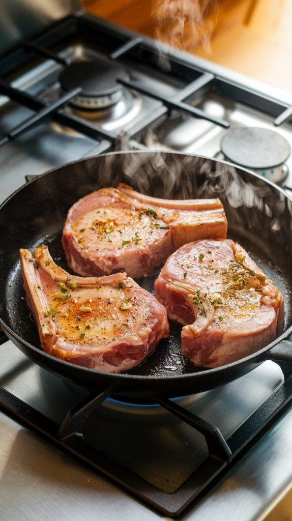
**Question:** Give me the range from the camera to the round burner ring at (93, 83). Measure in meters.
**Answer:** Looks like 1.139 m.

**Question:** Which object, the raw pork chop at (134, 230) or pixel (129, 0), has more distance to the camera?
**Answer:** pixel (129, 0)

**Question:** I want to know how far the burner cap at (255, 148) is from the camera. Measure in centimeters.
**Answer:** Depth: 104.3 cm.

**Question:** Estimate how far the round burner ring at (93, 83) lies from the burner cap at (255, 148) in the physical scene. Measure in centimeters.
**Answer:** 23.7 cm

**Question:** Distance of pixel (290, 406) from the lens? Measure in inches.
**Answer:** It's 32.7 in away.

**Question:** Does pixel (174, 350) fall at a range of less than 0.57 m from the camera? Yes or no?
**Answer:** no

